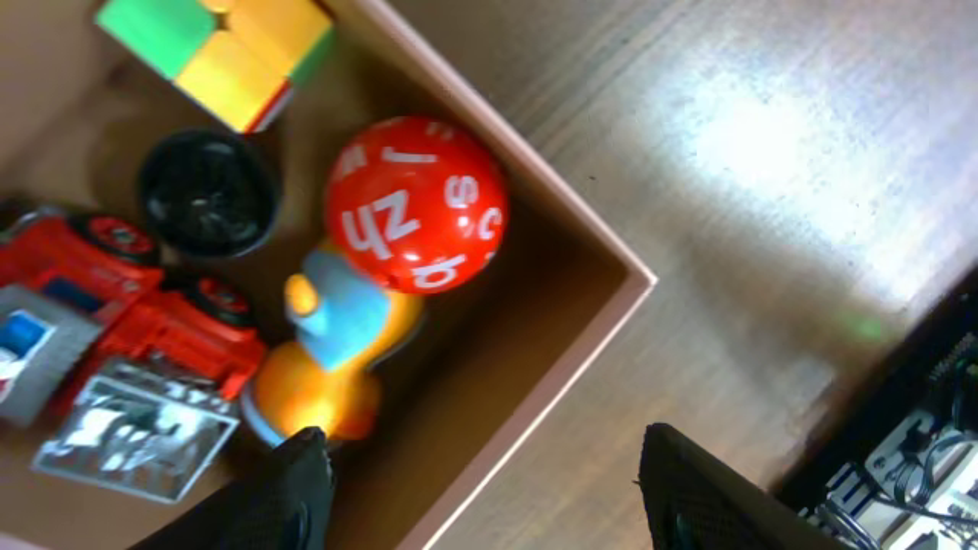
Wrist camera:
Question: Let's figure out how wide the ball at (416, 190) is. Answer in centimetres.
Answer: 6.0 centimetres

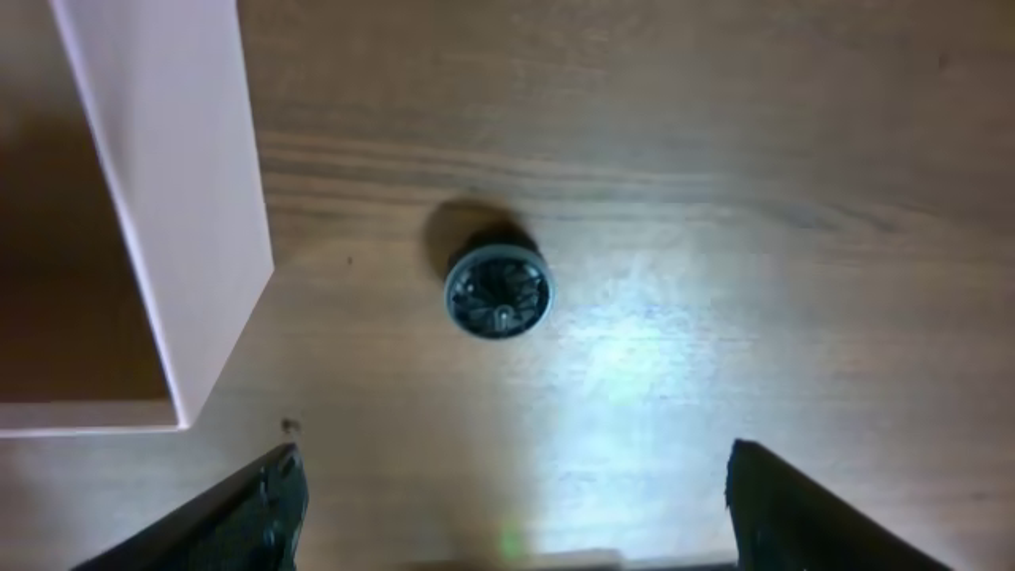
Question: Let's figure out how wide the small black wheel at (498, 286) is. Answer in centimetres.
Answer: 5.1 centimetres

